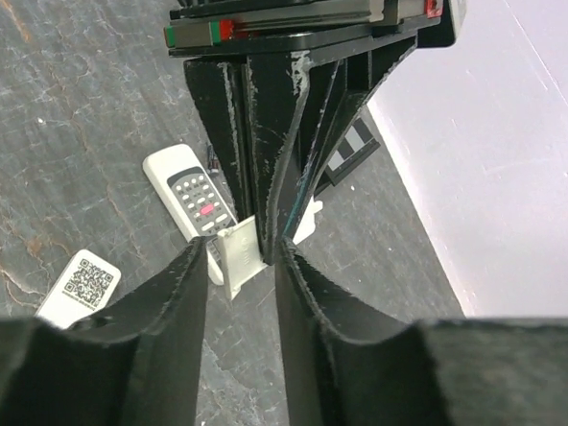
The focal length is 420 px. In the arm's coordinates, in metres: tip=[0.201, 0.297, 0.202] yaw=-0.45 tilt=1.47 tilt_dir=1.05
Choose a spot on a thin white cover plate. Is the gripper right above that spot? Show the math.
Thin white cover plate: at (238, 252)
Going straight down, the gripper lands at: (236, 246)
Error right in the picture ≈ 0.004 m
Error up in the picture ≈ 0.000 m
Picture right, in the arm's axes = (cos(yaw), sin(yaw)) = (cos(-0.45), sin(-0.45)) = (0.900, -0.435)
Picture up, in the arm's axes = (-sin(yaw), cos(yaw)) = (0.435, 0.900)
Move = error right * picture right + error up * picture up = 0.004 * (0.900, -0.435) + 0.000 * (0.435, 0.900) = (0.004, -0.002) m
Target = tip + move = (0.201, 0.297) + (0.004, -0.002) = (0.205, 0.295) m
Length of the move = sqrt(0.004^2 + (-0.002)^2) = 0.004 m
Lined up (within 0.02 m)? 0.004 < 0.02, so yes
